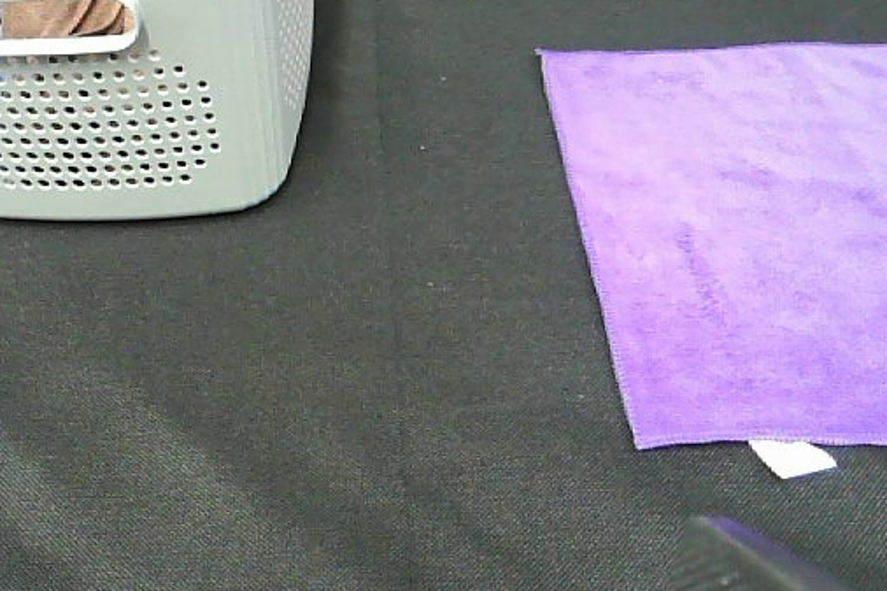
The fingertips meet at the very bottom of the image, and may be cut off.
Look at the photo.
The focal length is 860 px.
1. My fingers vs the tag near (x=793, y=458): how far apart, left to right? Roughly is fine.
9 in right
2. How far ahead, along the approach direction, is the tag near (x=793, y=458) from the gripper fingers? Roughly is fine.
approx. 10 in
